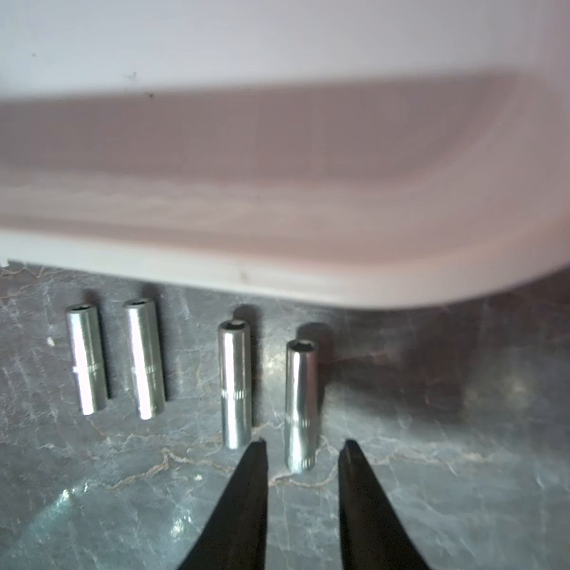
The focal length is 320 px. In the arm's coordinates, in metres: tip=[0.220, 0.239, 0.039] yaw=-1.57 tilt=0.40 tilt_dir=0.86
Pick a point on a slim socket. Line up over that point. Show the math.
Slim socket: at (301, 394)
Where the gripper would land: (323, 406)
Offset right in the image ≈ -0.007 m
Offset up in the image ≈ 0.007 m
Image right, in the arm's axes = (cos(yaw), sin(yaw)) = (cos(-1.57), sin(-1.57)) = (0.001, -1.000)
Image up, in the arm's axes = (-sin(yaw), cos(yaw)) = (1.000, 0.001)
Move = offset right × image right + offset up × image up = -0.007 × (0.001, -1.000) + 0.007 × (1.000, 0.001) = (0.007, 0.007) m
New position = tip + move = (0.220, 0.239) + (0.007, 0.007) = (0.227, 0.246) m
Length of the move = √(0.007² + 0.007²) = 0.010 m
Already lined up (within 0.02 m)? 0.010 < 0.02, so yes
